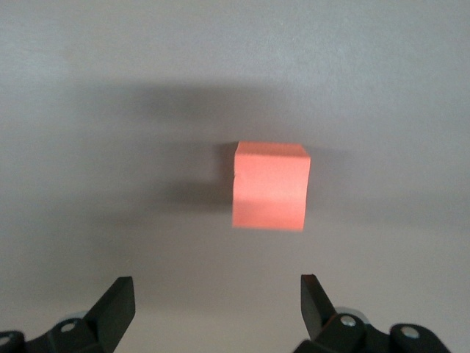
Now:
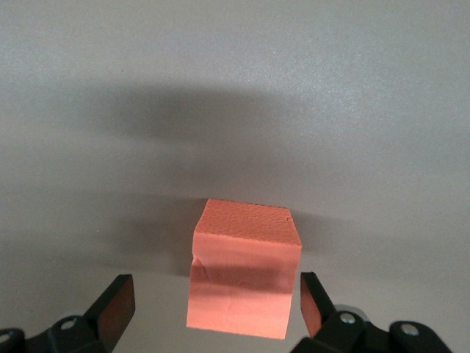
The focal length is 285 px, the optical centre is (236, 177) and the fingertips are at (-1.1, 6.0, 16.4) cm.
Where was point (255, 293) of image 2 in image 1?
[282, 193]
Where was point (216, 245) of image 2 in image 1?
[251, 162]
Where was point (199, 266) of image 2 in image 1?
[239, 178]
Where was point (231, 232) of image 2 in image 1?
[260, 154]
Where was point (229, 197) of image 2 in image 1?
[255, 139]
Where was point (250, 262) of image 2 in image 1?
[276, 172]
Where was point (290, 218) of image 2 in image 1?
[302, 148]
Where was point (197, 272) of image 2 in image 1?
[239, 182]
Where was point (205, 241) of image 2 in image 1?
[243, 160]
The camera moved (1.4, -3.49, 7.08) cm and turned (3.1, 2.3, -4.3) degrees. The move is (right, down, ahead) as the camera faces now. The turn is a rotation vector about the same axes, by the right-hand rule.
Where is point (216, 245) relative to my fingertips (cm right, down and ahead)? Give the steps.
Same point in image 1: (251, 162)
Lens distortion: small
With the camera's turn undone = (251, 162) rotated by (-3.1, -2.3, 4.3) degrees = (240, 178)
Shift in y = 178 - 245 = -67 px
Pixels from centre = 178 - 177 = 1 px
Depth = (focal length * move down - pixels from centre * move ahead) / shift = (285 * (-3.49) - 1 * 7.08) / (-67) = (-994.65 - 7.08) / (-67) = -1001.73 / (-67) = 15.0 cm
Right of the camera = (x - centre x) * depth / focal length = (216 - 236) * 15.0 / 285 = -1.1 cm
Down from the camera = (y - centre y) * depth / focal length = (245 - 177) * 15.0 / 285 = 3.6 cm
Offset = (right, down, depth) - fingertips = (-1.1, 3.6, 15.0) - (-1.1, 6.0, 16.4) = (0.0, -2.4, -1.4) cm
Is that point where the fingertips would close? no
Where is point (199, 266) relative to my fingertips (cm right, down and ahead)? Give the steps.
Same point in image 1: (239, 178)
Lens distortion: small
With the camera's turn undone = (239, 178) rotated by (-3.1, -2.3, 4.3) degrees = (227, 193)
Shift in y = 193 - 266 = -73 px
Pixels from centre = 193 - 177 = 16 px
Depth = (focal length * move down - pixels from centre * move ahead) / shift = (285 * (-3.49) - 16 * 7.08) / (-73) = (-994.65 - 113.28) / (-73) = -1107.93 / (-73) = 15.2 cm
Right of the camera = (x - centre x) * depth / focal length = (199 - 236) * 15.2 / 285 = -2.0 cm
Down from the camera = (y - centre y) * depth / focal length = (266 - 177) * 15.2 / 285 = 4.7 cm
Offset = (right, down, depth) - fingertips = (-2.0, 4.7, 15.2) - (-1.1, 6.0, 16.4) = (-0.9, -1.3, -1.2) cm
Is that point where the fingertips would close? maybe
